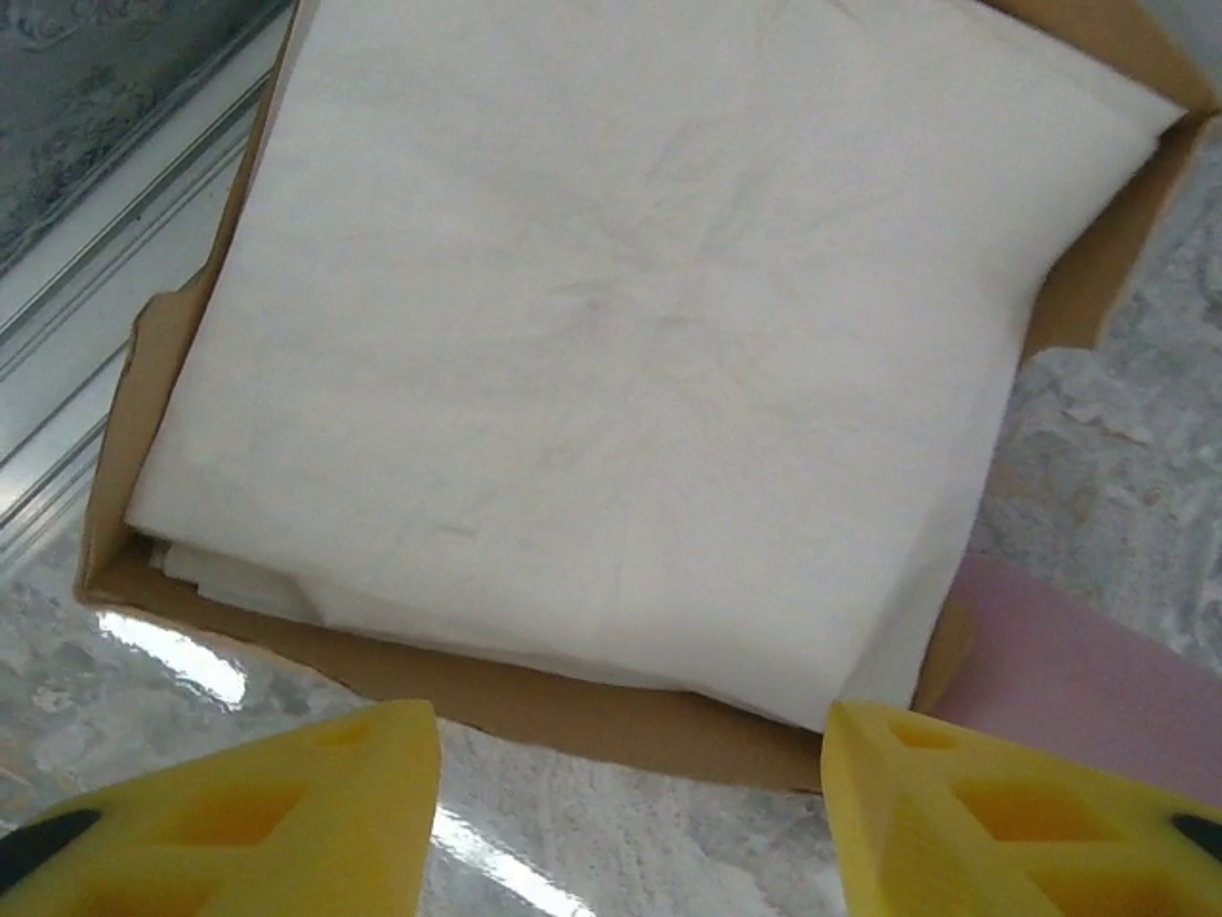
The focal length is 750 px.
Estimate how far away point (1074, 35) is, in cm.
18.6
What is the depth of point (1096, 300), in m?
0.204
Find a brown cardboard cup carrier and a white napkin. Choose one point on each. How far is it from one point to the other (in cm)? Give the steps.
Brown cardboard cup carrier: pixel (655, 730), depth ≈ 20.4 cm
White napkin: pixel (600, 367), depth ≈ 19.0 cm
Difference in the image plane ≈ 9.8 cm
Depth difference = 20.4 − 19.0 = 1.4 cm
Straight-line distance = √(difference in the image plane² + depth difference²) = √(9.8² + 1.4²) = 9.9 cm
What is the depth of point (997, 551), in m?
0.275
